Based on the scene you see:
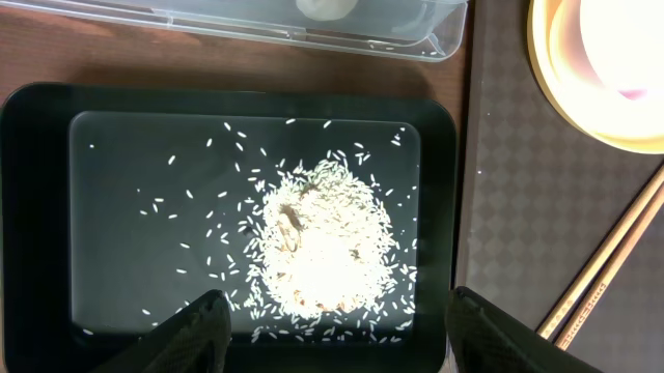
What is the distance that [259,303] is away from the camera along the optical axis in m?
0.24

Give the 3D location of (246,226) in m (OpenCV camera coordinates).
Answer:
(-0.063, 0.028, 0.240)

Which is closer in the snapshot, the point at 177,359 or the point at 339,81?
the point at 177,359

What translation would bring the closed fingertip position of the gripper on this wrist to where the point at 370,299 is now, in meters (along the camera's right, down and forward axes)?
(0.028, 0.050, 0.155)

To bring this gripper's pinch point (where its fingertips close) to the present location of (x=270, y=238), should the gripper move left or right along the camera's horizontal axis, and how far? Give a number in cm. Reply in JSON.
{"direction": "left", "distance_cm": 4.5}

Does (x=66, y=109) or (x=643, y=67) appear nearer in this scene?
(x=66, y=109)

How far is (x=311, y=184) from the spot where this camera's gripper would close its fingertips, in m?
0.15

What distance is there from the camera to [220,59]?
0.774ft

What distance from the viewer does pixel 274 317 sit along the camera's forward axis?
246 millimetres

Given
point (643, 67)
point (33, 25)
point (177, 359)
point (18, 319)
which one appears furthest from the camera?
point (643, 67)

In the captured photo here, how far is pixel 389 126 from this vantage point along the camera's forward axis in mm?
244

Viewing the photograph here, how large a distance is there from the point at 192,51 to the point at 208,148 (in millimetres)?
69

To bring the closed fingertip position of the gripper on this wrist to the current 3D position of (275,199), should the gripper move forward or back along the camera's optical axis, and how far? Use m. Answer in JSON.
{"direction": "forward", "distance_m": 0.145}

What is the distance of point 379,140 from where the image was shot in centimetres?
24.4

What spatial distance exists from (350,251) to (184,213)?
4.76 inches

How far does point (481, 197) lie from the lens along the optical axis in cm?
25.2

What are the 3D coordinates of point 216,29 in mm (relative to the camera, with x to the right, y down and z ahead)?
(-82, -109, 231)

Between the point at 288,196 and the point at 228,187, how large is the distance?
0.141ft

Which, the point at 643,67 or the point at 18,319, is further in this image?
the point at 643,67

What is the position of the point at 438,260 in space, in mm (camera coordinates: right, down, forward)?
(73, 52, 236)

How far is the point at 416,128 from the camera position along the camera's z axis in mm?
243

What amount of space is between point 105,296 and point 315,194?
167 millimetres

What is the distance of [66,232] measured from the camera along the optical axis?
23.1cm

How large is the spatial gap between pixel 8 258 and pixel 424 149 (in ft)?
0.88

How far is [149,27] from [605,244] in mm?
374

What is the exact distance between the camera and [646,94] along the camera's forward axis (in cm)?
25.3

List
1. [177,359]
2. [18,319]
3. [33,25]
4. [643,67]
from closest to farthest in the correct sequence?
[177,359] < [18,319] < [33,25] < [643,67]
